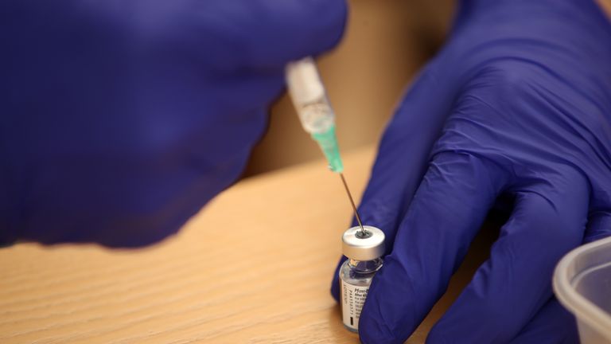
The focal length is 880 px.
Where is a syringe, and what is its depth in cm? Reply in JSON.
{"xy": [317, 115], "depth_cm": 25.1}
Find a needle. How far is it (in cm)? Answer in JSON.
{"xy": [352, 203], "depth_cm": 27.9}
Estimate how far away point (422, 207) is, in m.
0.275
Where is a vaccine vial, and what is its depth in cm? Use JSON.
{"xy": [358, 270], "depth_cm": 28.1}
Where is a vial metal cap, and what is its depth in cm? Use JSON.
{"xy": [363, 243], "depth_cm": 27.2}
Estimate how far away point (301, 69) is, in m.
0.239
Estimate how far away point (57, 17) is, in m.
0.220
